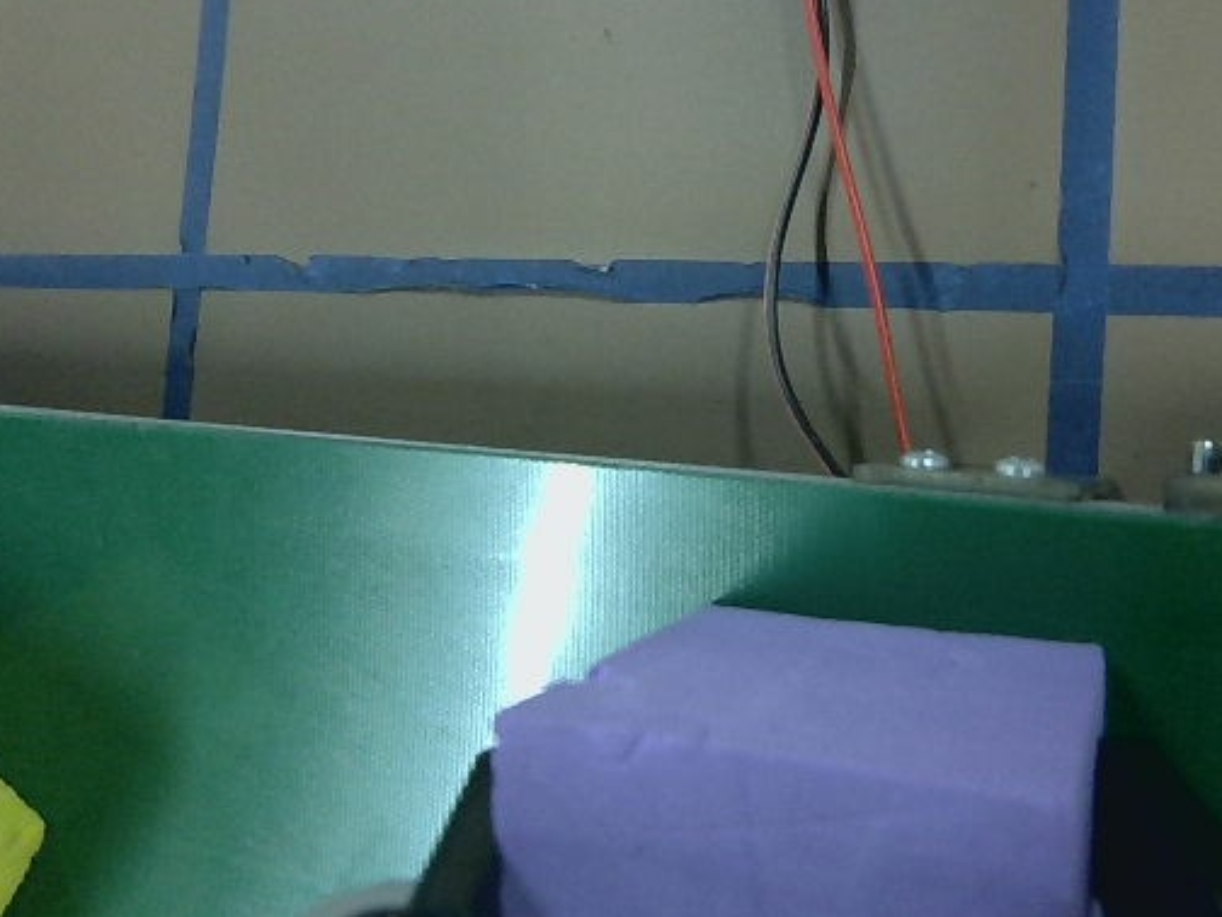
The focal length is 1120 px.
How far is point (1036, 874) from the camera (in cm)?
11.7
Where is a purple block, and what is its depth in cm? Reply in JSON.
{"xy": [760, 787], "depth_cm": 12.3}
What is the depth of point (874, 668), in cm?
15.0
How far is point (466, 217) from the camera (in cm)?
28.1
